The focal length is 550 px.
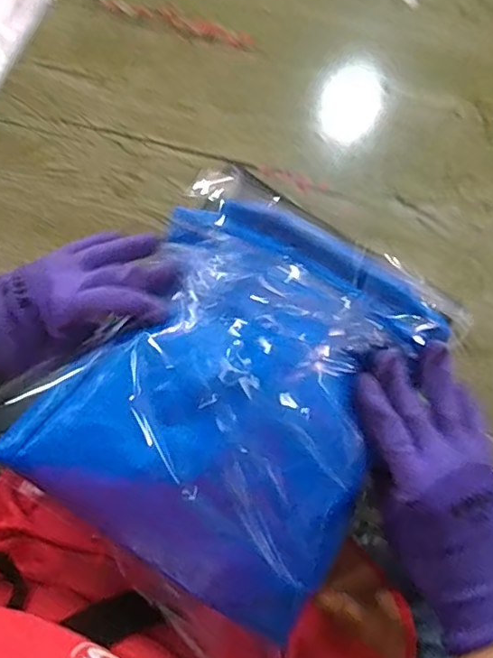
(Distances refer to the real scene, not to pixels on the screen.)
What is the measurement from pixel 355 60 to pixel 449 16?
132 mm

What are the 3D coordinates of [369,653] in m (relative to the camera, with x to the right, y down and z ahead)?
(0.099, 0.262, 0.480)

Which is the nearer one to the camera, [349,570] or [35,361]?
[35,361]

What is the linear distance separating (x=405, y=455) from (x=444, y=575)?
0.07m

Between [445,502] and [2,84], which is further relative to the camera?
[2,84]

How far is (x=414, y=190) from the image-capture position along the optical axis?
1.745 ft

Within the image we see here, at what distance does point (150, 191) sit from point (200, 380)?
21.7 centimetres

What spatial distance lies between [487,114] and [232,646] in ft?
1.78

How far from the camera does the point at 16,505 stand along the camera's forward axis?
1.568ft

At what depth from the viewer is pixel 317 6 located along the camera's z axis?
59.7cm

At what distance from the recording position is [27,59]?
53.2 centimetres

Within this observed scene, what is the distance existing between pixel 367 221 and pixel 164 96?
241mm

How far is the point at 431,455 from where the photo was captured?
0.38 meters

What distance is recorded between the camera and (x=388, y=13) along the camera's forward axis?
1.956ft

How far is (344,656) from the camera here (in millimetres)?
482

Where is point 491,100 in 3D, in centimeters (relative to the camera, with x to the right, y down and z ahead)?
(25.7, -24.1, 57.3)

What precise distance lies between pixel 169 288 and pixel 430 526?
0.23m

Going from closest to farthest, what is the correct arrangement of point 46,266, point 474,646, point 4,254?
point 474,646
point 46,266
point 4,254

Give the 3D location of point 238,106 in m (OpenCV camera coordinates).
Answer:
(-0.008, -0.228, 0.547)

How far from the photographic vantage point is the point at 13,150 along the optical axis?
0.50m

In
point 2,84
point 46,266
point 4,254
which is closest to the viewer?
point 46,266

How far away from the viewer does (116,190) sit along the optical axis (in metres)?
0.51

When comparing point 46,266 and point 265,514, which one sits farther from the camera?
point 46,266
